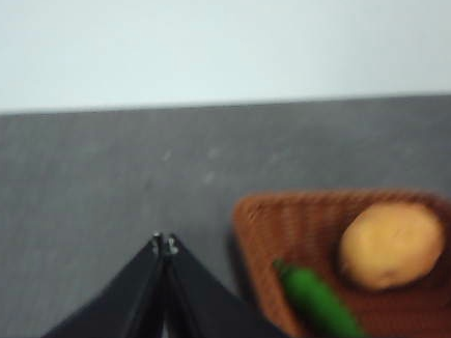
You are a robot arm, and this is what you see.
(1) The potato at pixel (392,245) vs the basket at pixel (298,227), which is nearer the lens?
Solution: the potato
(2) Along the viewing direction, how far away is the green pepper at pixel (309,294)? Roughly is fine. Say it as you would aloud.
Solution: thirty-four centimetres
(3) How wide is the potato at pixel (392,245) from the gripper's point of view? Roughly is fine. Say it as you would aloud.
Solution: eight centimetres
